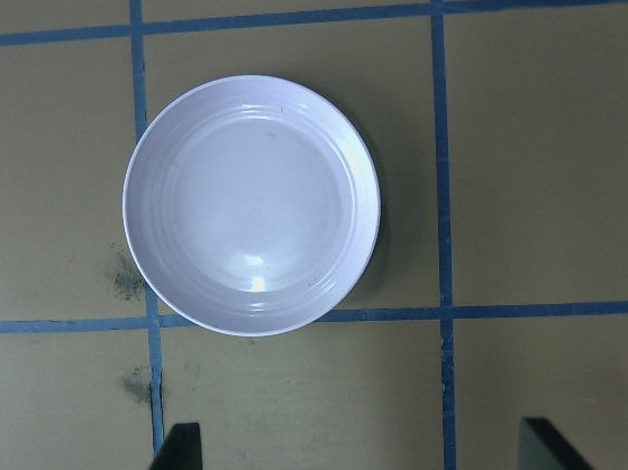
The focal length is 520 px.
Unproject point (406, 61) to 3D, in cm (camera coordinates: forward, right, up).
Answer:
(40.8, 7.2, 13.7)

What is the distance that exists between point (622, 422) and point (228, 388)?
0.316m

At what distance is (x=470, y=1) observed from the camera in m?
0.403

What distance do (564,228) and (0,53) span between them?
480 mm

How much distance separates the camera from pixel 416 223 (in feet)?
1.351

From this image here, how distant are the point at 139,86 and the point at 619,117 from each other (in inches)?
14.91

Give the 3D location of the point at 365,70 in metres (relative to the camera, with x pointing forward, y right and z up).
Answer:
(0.411, 0.041, 0.130)

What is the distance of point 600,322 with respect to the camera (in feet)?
1.322

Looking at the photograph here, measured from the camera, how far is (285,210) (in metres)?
0.418

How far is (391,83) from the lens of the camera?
0.410m

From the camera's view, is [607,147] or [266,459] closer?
[607,147]

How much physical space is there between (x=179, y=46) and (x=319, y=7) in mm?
117

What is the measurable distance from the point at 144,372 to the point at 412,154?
0.935 ft

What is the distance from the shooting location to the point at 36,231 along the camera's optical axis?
1.436 ft

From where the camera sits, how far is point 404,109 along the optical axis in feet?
1.344

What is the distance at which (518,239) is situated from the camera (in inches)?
15.98

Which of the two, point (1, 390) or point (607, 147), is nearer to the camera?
point (607, 147)

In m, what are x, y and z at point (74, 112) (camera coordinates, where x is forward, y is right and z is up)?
(0.431, -0.197, 0.101)

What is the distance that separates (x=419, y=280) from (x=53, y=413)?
329mm

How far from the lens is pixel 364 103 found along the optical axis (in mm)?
412

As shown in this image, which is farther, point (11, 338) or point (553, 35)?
point (11, 338)
